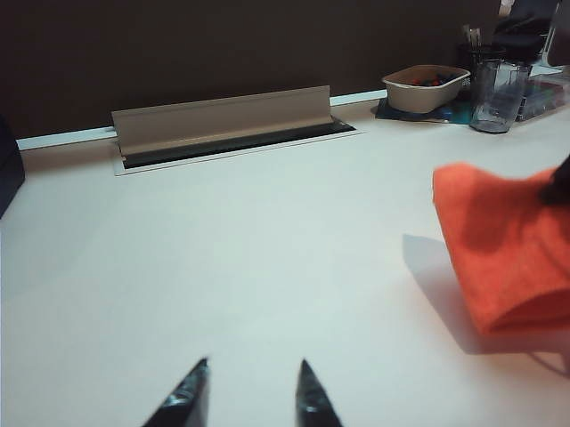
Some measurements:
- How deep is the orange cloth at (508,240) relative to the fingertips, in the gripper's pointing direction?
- Close to 0.180 metres.
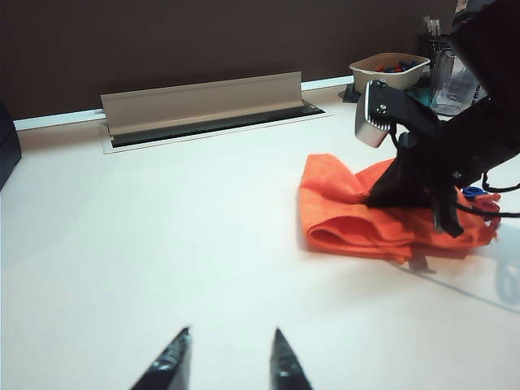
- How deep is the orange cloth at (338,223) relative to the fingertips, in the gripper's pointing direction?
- Close to 0.234 metres.
